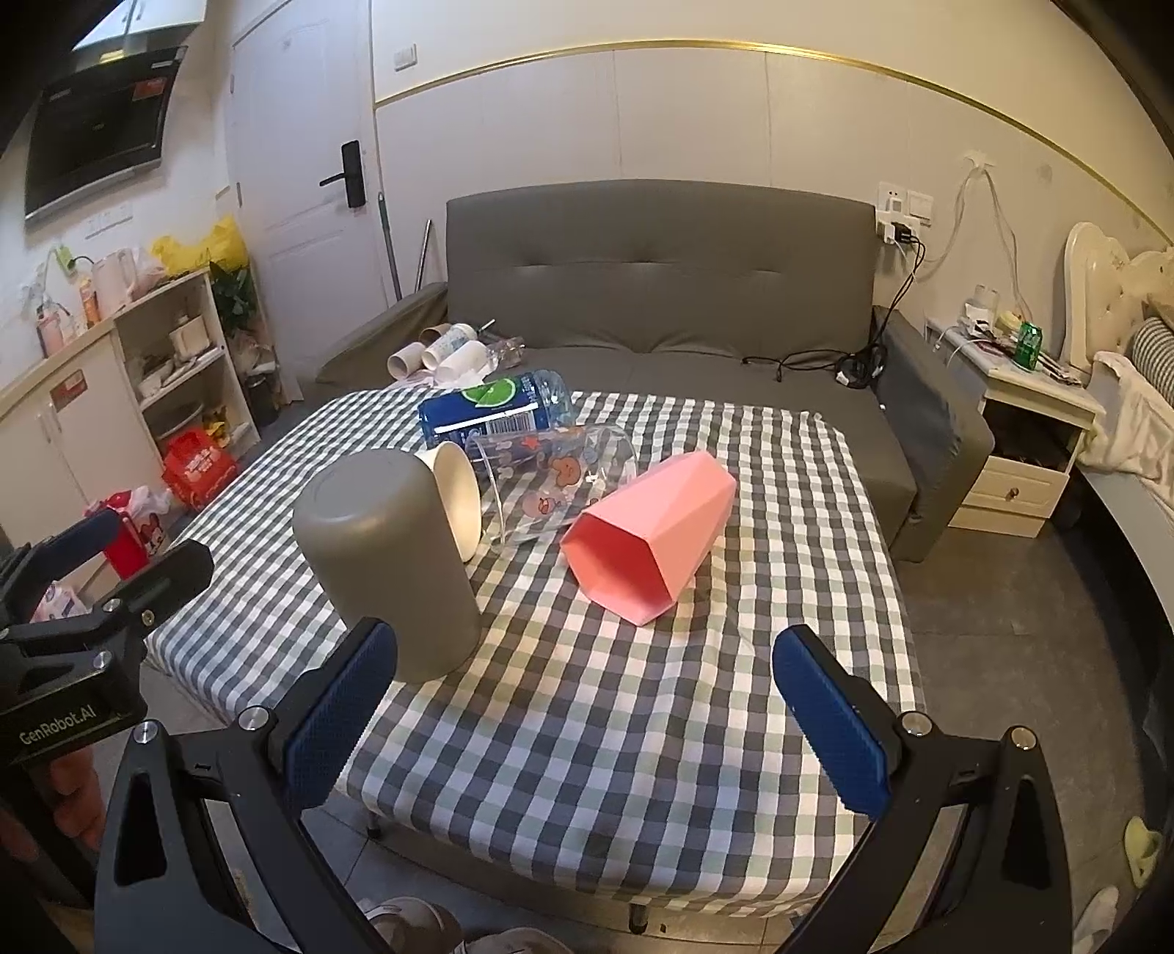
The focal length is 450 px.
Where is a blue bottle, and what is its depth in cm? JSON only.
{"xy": [536, 398], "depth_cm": 31.4}
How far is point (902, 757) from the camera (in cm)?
5.4
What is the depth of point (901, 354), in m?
0.767
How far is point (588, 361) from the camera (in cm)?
105.8
